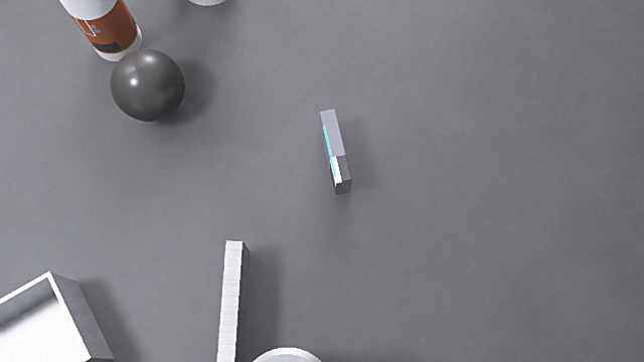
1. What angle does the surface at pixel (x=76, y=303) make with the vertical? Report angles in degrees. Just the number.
0
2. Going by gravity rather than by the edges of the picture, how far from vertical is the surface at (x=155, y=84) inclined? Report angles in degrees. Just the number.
53
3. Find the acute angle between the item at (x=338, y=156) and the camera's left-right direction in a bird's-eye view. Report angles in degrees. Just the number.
78
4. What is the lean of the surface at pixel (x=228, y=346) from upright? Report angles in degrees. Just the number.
90
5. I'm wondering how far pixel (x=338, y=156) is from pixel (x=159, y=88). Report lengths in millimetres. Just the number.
169
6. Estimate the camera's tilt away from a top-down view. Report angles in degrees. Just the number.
18
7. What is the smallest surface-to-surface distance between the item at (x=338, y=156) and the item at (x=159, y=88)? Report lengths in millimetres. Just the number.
129
